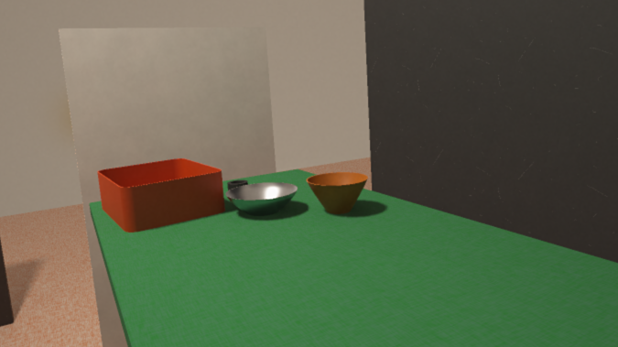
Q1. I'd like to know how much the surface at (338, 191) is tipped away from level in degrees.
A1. 63 deg.

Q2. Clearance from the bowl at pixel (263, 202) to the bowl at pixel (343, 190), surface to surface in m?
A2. 0.03 m.

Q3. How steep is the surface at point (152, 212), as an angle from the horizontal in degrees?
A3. 90 deg.

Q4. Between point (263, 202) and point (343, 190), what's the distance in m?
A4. 0.14 m.

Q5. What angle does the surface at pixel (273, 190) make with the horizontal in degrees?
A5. 50 deg.

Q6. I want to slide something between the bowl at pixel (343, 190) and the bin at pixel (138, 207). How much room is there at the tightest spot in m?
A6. 0.17 m.

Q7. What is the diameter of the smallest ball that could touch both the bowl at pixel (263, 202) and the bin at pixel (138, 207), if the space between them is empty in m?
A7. 0.01 m.

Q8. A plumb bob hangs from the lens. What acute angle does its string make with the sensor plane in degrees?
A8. 11 deg.

